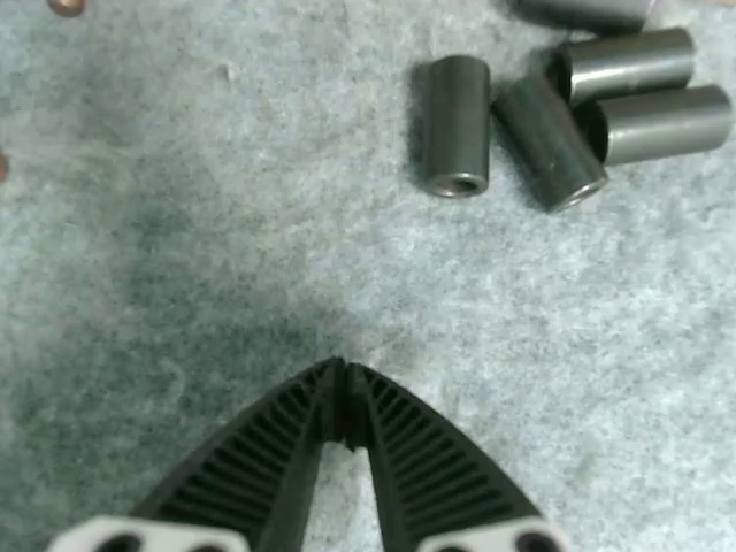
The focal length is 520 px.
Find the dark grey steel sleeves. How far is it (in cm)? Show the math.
Location: (455, 123)
Endpoints: (455, 55), (455, 196)
Apparent span = 196 − 55 = 141 px
True span ≈ 3.6 cm
Distance from the camera = focal length × true span / apparent span = 520 × 3.6 / 141 = 13.3 cm
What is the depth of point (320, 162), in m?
0.14
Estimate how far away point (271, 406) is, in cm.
10.5
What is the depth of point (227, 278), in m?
0.14
